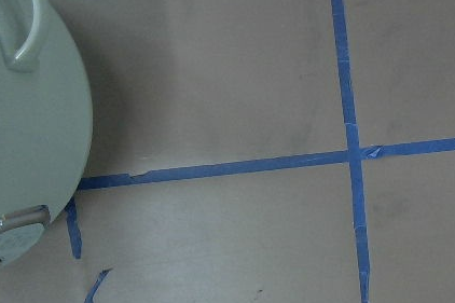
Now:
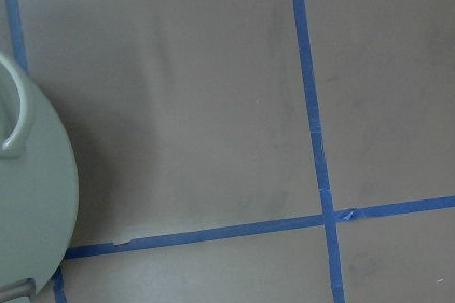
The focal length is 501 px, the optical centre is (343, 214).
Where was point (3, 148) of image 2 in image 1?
[15, 59]
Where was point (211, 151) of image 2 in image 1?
[232, 79]
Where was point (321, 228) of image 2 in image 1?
[346, 164]
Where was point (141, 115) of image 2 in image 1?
[158, 38]
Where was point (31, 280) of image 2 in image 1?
[45, 208]
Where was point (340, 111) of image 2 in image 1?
[370, 40]
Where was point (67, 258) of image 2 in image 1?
[81, 188]
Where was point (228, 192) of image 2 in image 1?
[249, 124]
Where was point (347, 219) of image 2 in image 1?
[373, 156]
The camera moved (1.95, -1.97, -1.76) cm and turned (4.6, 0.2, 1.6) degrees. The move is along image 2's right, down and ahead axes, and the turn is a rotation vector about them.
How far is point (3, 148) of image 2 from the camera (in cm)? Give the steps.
Same point in image 1: (15, 59)
Lens distortion: small
Corrected for the turn = (15, 59) rotated by (-4.6, -0.2, -1.6) degrees = (16, 111)
Parallax in y = 111 - 148 = -37 px
Pixels from centre = 111 - 214 = -103 px
Depth = (focal length × move down - pixels from centre × move ahead) / parallax = (501 × (-1.97) - (-103) × (-1.76)) / (-37) = (-986.97 - 181.28) / (-37) = -1168.25 / (-37) = 31.6 cm
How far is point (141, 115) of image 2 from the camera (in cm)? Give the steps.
Same point in image 1: (158, 38)
Lens distortion: small
Corrected for the turn = (158, 38) rotated by (-4.6, -0.2, -1.6) degrees = (156, 87)
Parallax in y = 87 - 115 = -28 px
Pixels from centre = 87 - 214 = -127 px
Depth = (focal length × move down - pixels from centre × move ahead) / parallax = (501 × (-1.97) - (-127) × (-1.76)) / (-28) = (-986.97 - 223.52) / (-28) = -1210.49 / (-28) = 43.2 cm
